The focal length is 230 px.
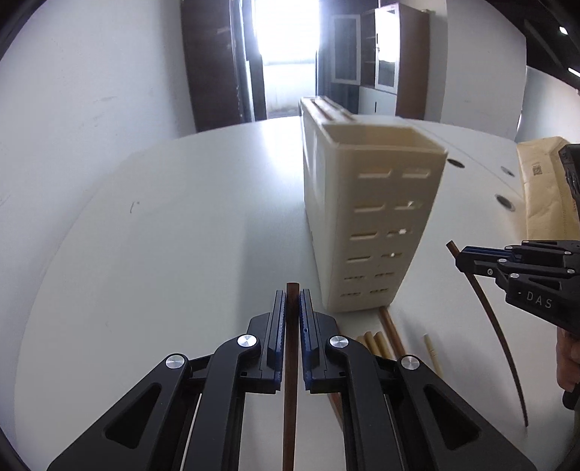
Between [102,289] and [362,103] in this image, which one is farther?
[362,103]

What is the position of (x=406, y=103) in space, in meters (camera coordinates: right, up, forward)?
(1.117, 1.284, 1.743)

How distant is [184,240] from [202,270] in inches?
2.76

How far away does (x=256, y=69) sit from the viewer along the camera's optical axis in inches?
91.35

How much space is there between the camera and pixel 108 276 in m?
0.257

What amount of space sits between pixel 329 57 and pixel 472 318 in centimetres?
301.9

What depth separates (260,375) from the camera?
6.4 cm

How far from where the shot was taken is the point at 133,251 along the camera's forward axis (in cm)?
29.4

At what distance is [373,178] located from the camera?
118 mm

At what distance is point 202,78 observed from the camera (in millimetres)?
1554

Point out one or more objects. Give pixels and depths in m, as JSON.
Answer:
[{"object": "white table", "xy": [157, 257], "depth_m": 0.283}, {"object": "cream utensil holder", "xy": [363, 219], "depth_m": 0.138}, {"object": "dark brown chopstick", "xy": [290, 407], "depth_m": 0.095}]

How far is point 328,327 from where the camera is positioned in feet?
0.289

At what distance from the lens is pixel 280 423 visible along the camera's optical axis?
0.457 ft

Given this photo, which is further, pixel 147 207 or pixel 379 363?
pixel 147 207

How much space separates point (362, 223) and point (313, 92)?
10.484 feet

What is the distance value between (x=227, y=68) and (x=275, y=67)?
46.42 inches

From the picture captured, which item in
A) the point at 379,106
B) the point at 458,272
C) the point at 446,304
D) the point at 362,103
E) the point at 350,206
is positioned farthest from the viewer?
the point at 362,103

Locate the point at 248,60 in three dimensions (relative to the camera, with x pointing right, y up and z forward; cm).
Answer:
(-51.3, 217.2, 222.1)
